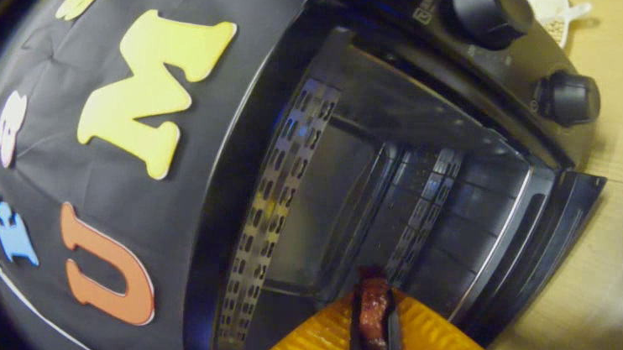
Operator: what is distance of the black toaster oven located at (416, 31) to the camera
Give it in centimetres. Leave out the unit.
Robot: 8
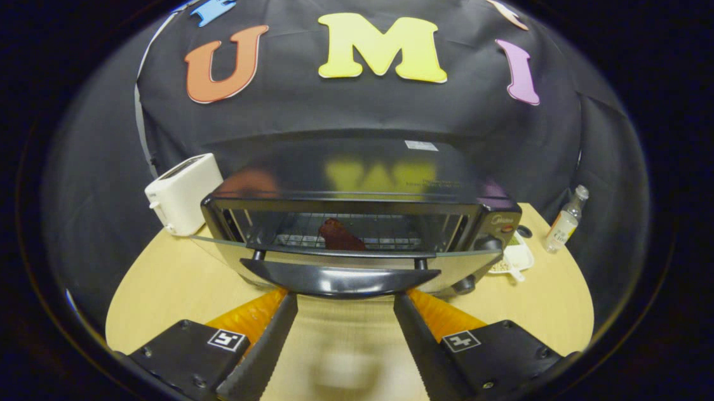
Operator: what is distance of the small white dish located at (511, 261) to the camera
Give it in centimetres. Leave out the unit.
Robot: 29
